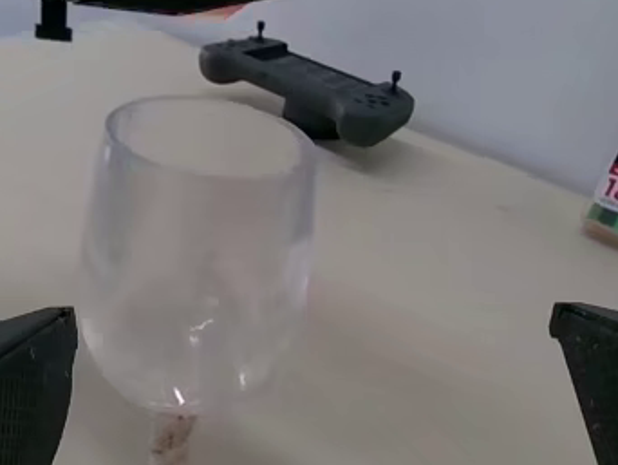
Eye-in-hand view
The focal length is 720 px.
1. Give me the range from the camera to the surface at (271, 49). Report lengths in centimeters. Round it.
approx. 72 centimeters
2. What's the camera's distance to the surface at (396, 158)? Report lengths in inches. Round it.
approx. 26 inches
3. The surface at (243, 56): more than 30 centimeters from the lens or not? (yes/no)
yes
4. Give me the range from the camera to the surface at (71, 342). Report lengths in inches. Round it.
approx. 4 inches
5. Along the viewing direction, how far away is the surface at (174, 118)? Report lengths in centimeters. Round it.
approx. 22 centimeters
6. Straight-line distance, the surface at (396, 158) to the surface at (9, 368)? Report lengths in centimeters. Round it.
approx. 62 centimeters
